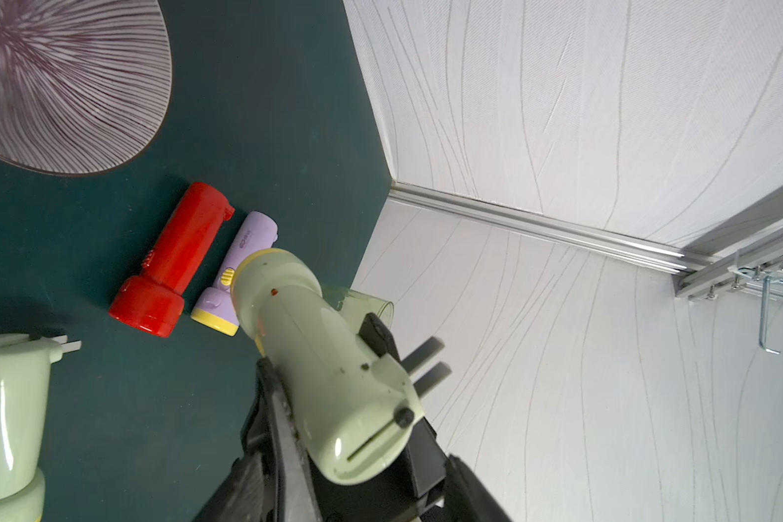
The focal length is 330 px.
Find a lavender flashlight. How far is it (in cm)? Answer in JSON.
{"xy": [212, 313], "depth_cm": 31.2}
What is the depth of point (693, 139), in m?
0.388
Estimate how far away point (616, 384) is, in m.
0.569
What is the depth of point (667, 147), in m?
0.412
